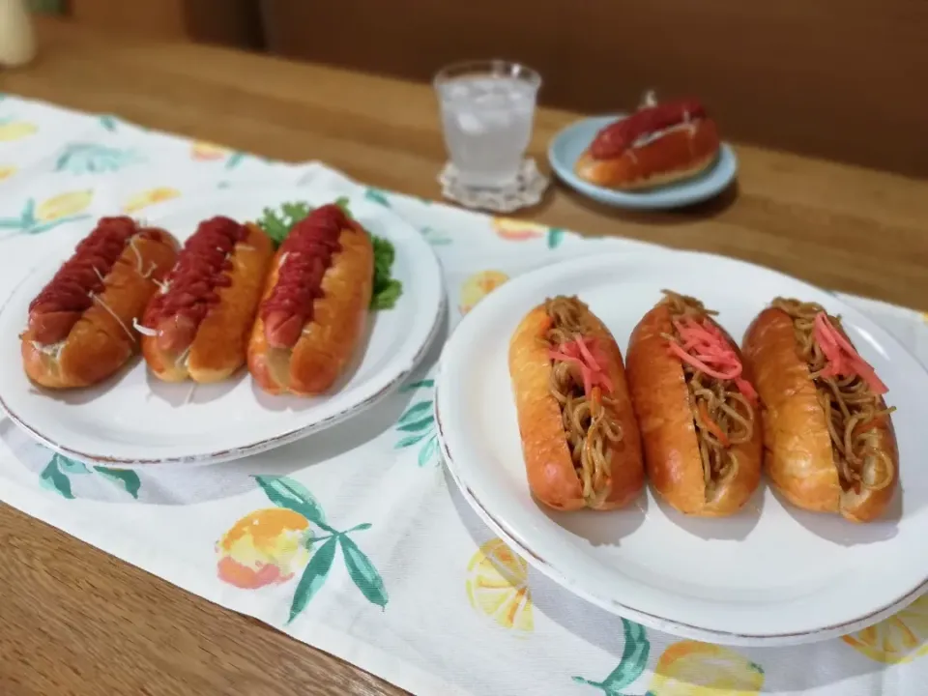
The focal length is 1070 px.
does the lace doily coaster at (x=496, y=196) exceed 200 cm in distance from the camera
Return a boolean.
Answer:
False
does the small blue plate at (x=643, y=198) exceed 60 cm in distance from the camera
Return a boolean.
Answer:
True
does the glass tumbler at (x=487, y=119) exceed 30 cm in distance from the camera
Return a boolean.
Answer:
True
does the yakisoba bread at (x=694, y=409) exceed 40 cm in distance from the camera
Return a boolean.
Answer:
True
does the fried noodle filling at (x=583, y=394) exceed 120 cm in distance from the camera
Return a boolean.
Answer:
False
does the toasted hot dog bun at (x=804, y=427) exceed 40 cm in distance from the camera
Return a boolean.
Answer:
True
